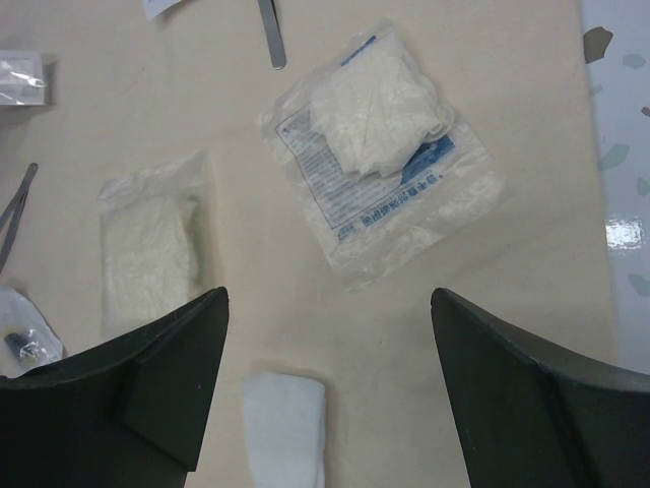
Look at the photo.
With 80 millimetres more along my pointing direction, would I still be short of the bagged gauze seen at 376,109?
Yes
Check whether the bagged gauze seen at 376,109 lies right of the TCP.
Yes
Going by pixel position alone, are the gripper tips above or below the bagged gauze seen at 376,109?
Below
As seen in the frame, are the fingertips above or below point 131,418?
Above
